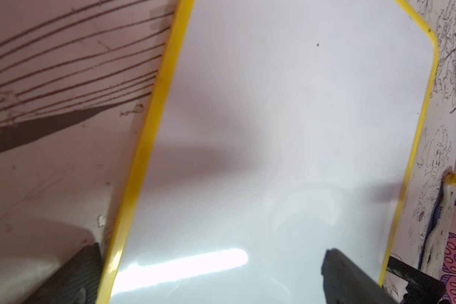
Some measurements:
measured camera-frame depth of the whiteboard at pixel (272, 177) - 5.3 in
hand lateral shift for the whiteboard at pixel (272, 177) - 1.3 in right
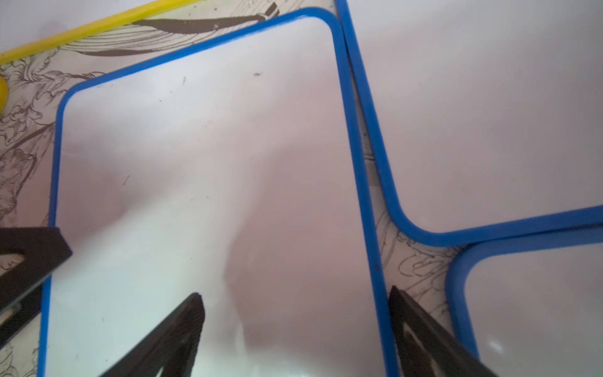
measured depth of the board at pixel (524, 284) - 3.5 in
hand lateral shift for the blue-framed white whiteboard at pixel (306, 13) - 0.2 in right
